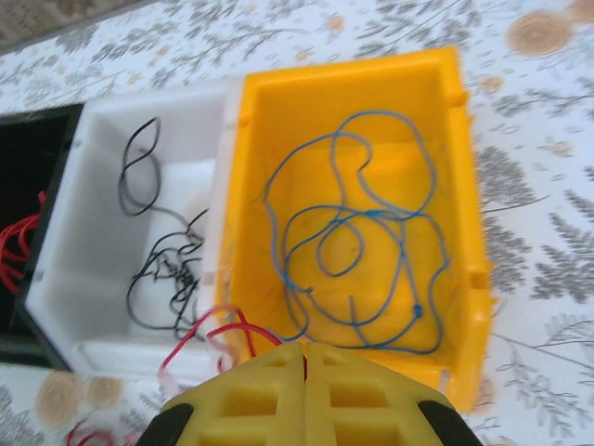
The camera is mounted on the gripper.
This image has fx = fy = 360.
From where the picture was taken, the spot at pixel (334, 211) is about 25.5 cm away.
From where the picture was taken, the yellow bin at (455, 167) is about 17.0 cm away.
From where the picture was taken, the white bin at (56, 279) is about 21.6 cm away.
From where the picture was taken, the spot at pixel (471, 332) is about 14.8 cm away.
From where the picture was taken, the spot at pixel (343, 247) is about 24.5 cm away.
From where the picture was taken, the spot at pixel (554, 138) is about 23.3 cm away.
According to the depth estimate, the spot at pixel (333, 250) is 24.6 cm from the camera.
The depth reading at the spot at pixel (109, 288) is 25.5 cm.
